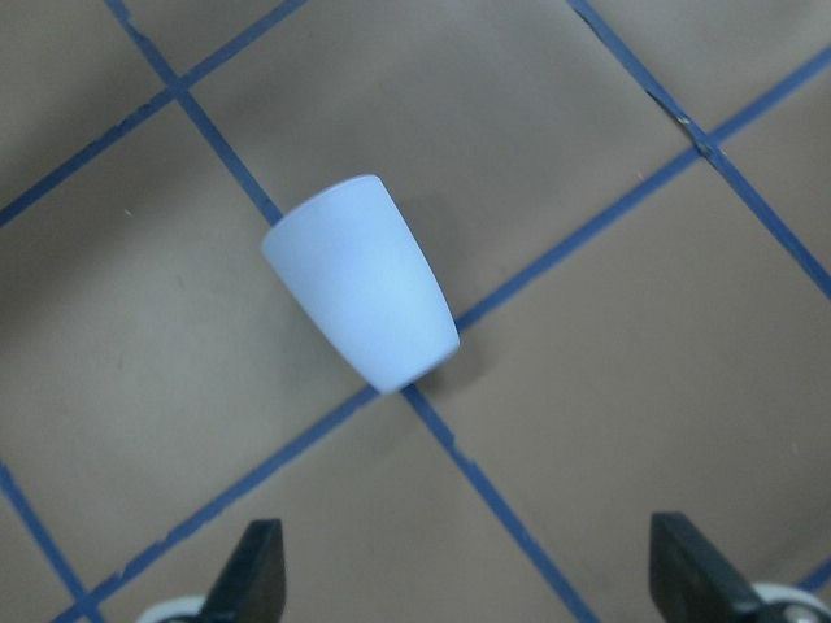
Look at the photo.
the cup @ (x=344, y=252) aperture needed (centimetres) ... 7
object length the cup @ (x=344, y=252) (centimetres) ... 11
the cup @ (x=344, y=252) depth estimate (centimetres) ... 30
